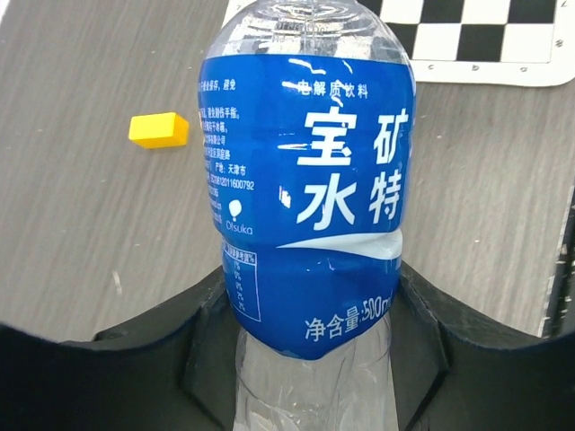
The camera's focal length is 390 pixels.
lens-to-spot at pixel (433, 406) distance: 79 millimetres
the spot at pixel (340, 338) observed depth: 97 millimetres
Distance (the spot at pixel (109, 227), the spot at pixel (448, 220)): 335 millimetres
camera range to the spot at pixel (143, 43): 456 millimetres
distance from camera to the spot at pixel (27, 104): 501 millimetres
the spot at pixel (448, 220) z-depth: 302 millimetres
